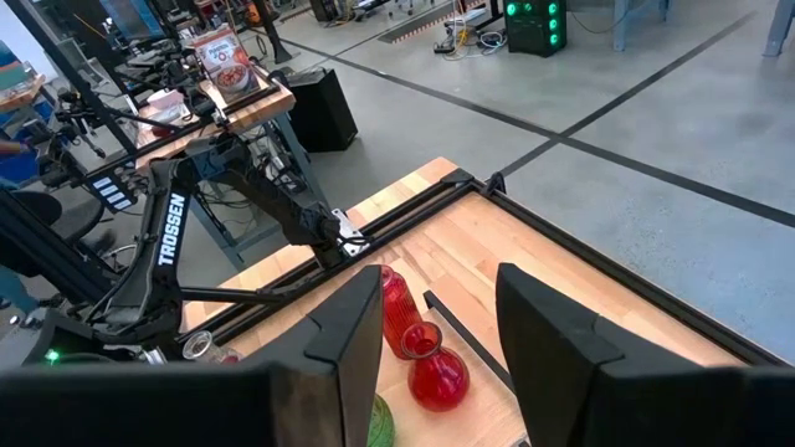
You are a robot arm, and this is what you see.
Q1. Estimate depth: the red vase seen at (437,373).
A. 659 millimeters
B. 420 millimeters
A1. B

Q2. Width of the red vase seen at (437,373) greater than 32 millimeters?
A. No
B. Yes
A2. B

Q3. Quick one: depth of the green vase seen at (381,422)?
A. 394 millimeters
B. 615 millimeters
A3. A

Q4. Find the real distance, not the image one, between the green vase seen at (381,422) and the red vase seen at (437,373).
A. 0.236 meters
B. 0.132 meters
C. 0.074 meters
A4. C

